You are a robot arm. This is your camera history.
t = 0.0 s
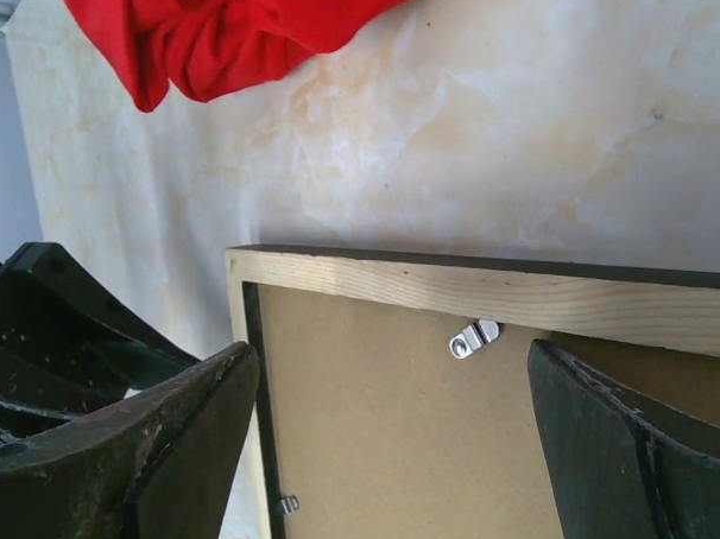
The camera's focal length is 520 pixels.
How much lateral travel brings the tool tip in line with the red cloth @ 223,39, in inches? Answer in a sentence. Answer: The left/right displacement of the red cloth @ 223,39 relative to the tool tip is 2.7 inches left.
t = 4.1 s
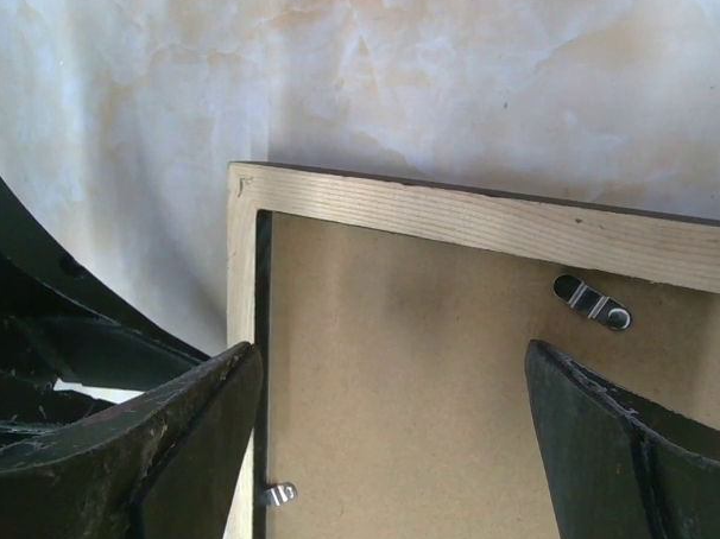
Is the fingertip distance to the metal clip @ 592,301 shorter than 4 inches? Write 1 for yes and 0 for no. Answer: 1
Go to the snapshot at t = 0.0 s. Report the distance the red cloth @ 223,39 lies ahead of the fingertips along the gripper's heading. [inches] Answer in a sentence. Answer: The fingertips would draw even with the red cloth @ 223,39 after a forward move of 4.7 inches.
